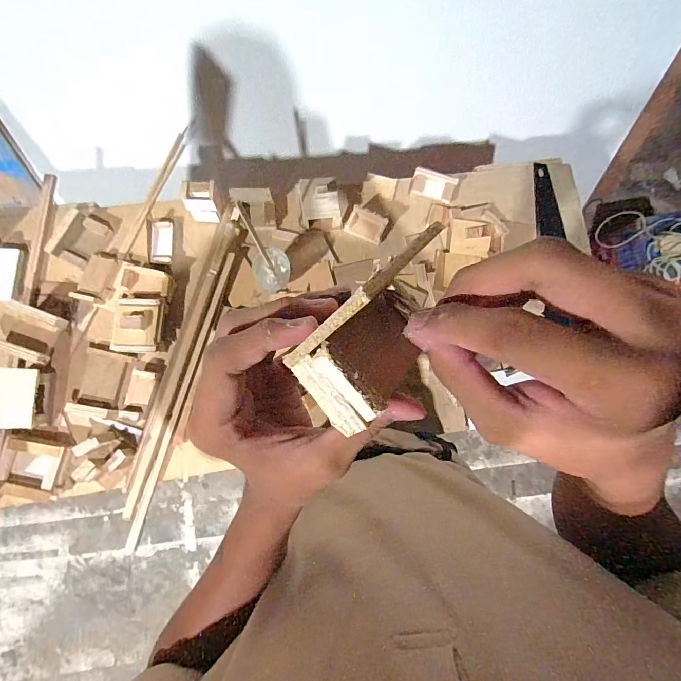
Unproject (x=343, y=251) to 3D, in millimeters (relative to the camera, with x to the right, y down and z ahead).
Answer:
(7, -180, 774)

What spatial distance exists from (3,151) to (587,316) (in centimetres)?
151.6

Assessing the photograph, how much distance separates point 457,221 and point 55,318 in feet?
2.491

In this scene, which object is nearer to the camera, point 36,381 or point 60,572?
point 36,381

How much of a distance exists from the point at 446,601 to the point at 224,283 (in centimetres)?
62.8

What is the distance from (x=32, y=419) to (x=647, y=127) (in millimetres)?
2345

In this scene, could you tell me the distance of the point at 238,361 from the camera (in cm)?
17.3

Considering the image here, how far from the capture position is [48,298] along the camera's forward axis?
70.6cm

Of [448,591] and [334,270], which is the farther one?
[334,270]

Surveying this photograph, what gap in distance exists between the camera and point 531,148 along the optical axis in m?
1.219

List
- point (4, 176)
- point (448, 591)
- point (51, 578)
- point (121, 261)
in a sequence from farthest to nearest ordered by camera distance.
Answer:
point (51, 578), point (4, 176), point (121, 261), point (448, 591)

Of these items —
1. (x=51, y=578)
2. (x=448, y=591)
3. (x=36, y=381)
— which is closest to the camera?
(x=448, y=591)

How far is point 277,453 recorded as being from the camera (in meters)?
0.201

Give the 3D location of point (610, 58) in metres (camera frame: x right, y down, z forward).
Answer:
(0.732, -0.763, 1.033)

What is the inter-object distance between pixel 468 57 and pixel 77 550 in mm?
2056

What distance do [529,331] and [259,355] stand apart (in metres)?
0.111

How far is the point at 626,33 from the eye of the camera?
0.997m

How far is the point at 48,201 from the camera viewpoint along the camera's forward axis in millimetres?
716

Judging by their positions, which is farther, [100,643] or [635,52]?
[100,643]

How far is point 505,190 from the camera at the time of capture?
0.809 m

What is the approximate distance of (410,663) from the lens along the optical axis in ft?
0.633

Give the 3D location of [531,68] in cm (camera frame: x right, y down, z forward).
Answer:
(54.1, -76.9, 107.9)

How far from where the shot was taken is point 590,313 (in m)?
0.138
